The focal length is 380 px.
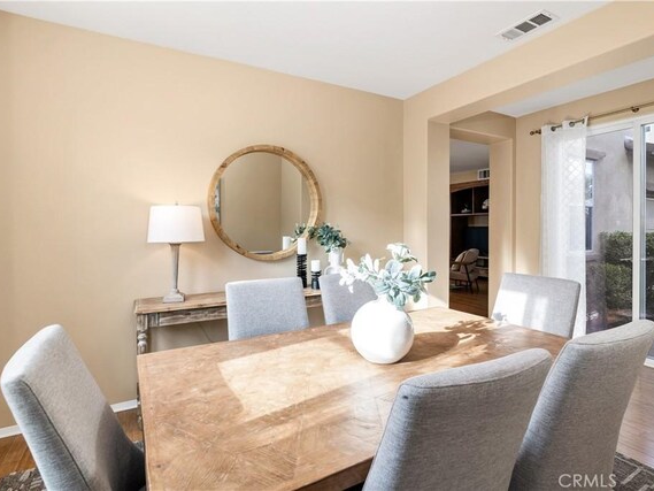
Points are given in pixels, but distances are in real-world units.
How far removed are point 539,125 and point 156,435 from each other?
175 inches

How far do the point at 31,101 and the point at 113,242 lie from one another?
3.11ft

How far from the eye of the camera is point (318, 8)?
2216 millimetres

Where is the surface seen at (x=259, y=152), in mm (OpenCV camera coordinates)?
(-541, -746, 3070)

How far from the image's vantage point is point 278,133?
3.15m

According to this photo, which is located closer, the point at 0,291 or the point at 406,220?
the point at 0,291

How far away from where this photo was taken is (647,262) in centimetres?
329

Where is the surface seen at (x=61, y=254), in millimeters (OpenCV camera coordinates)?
(-1664, 58, 2444)

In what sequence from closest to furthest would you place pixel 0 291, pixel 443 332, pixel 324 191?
1. pixel 443 332
2. pixel 0 291
3. pixel 324 191

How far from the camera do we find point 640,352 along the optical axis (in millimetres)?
1097

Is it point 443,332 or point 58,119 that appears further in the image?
point 58,119

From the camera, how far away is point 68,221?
2.46 m

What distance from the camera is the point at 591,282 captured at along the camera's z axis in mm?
3700

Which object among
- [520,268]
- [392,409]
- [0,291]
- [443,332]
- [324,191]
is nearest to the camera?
[392,409]

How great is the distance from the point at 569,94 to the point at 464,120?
954 mm

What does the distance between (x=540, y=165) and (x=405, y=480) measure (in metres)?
4.11

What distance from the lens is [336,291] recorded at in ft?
7.57

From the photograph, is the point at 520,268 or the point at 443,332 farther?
the point at 520,268

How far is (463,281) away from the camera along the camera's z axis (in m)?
7.71

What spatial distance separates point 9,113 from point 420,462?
286 cm

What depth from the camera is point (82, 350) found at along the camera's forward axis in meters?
2.53

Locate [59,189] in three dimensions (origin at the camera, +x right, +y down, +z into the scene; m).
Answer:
(-1.67, -0.35, 2.44)

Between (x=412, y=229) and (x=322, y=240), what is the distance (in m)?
1.05
